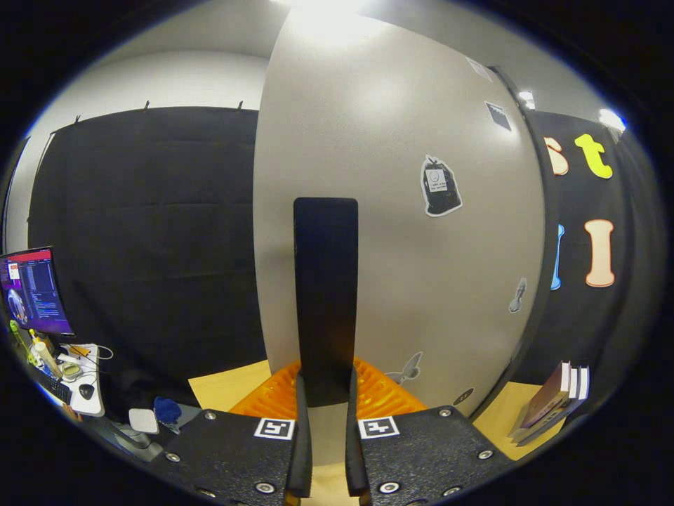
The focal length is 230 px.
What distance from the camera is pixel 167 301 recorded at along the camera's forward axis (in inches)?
31.30

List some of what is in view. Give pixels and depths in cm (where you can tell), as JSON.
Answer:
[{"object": "wooden tabletop", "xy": [227, 386], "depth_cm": 47.2}, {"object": "desk", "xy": [86, 393]}, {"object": "lit monitor", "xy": [34, 289]}, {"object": "tall grey cabinet door", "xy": [408, 232]}]

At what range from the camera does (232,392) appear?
0.453 meters

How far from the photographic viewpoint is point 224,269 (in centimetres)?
98.0

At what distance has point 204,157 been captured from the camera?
88.0 cm

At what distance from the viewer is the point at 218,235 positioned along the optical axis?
37.87 inches

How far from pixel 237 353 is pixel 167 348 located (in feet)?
1.226

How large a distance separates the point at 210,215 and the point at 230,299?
464mm

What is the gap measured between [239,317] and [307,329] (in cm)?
107.7

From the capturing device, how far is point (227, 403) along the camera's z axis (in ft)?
1.316

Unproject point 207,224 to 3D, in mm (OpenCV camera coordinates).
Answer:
(-586, -154, 924)

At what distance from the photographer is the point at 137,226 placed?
703 mm

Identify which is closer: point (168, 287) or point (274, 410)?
point (274, 410)

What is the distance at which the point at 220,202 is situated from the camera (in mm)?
960

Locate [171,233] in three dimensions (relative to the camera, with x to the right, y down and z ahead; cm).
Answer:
(-71.8, -10.5, 81.6)

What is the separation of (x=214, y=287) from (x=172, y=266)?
0.229m

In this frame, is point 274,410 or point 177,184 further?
point 177,184
